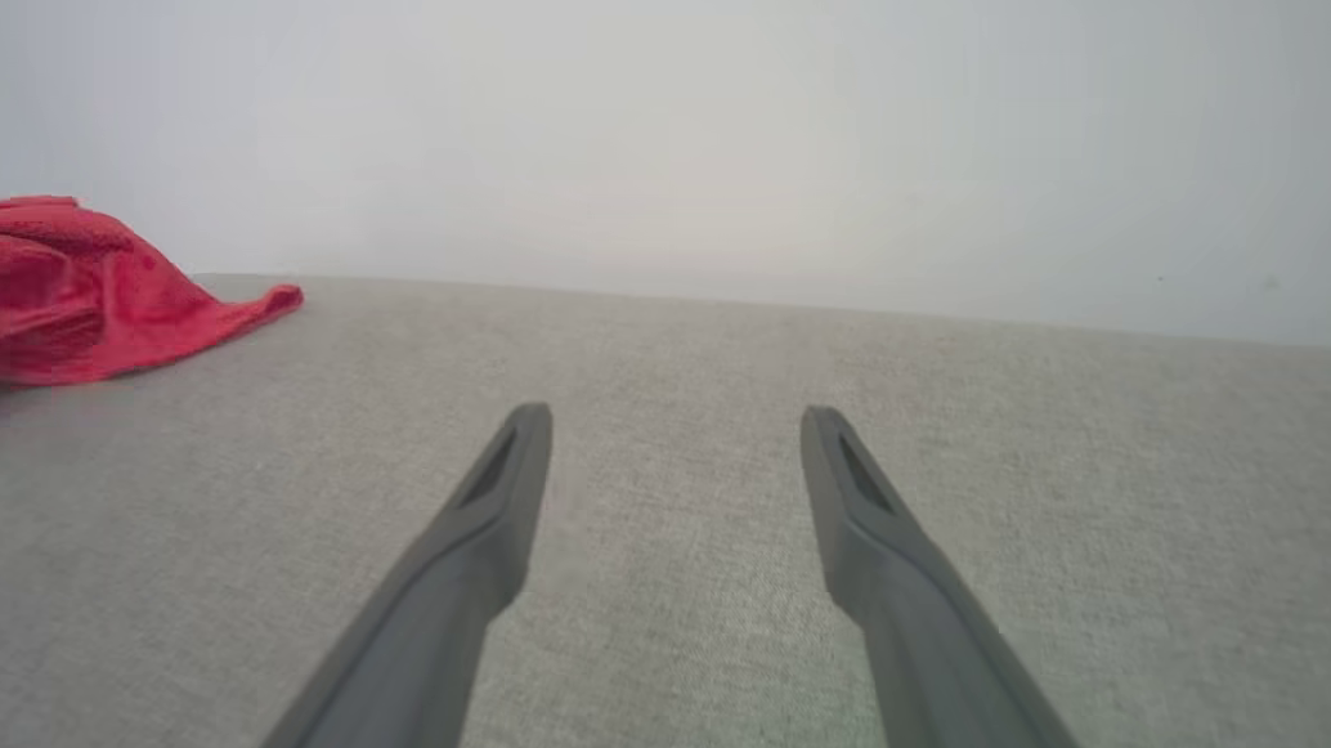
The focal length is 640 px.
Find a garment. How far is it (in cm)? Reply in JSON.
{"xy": [36, 299], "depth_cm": 32.4}
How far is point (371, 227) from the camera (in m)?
0.589
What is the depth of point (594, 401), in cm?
26.4
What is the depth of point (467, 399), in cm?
27.7
